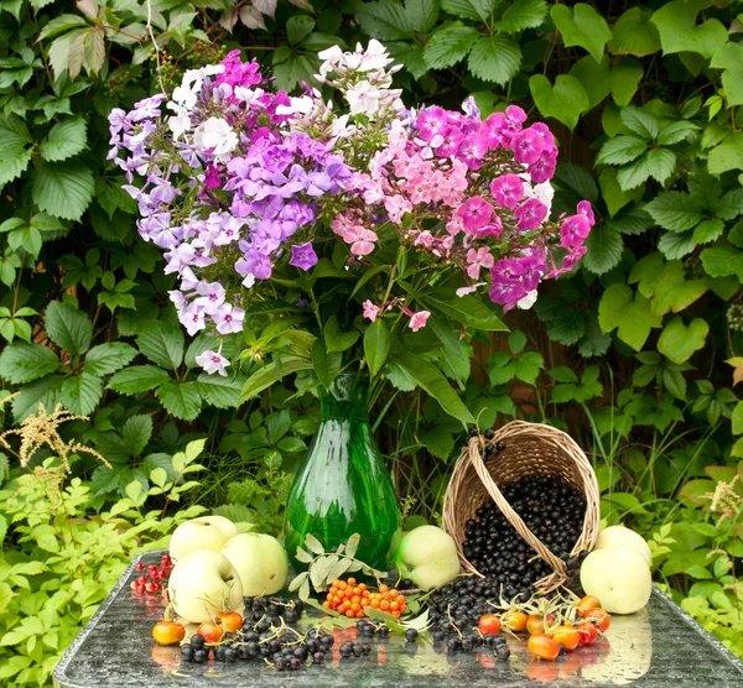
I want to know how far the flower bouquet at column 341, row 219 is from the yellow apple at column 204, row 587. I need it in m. 0.36
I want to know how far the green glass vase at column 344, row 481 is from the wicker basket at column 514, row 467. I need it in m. 0.26
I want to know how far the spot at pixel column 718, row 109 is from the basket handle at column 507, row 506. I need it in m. 0.88
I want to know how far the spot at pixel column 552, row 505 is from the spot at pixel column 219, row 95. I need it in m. 0.55
